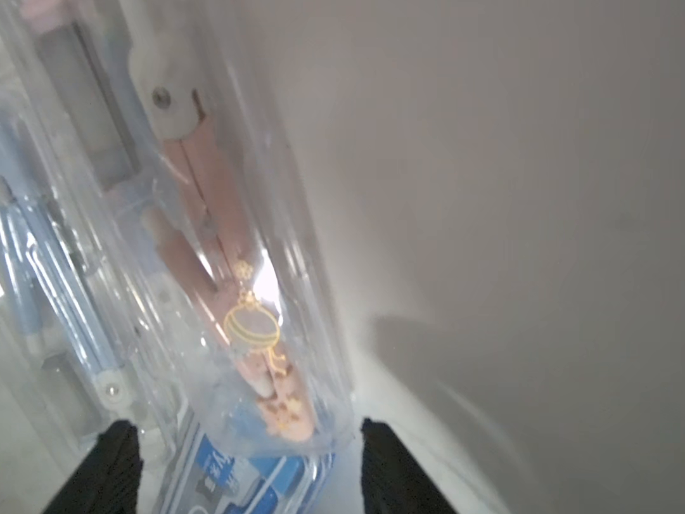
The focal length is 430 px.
### Estimate the distance from the camera to the point at (74, 111).
~10.3 centimeters.

### How much larger is the depth of the point at (241, 469) than that of the point at (6, 127)?
~4.7 centimeters.

### Which lies at the greater depth: the point at (142, 340) or the point at (133, 469)?
The point at (142, 340).

### So how far away from us is the point at (183, 466) in this picture?
~14.9 centimeters.

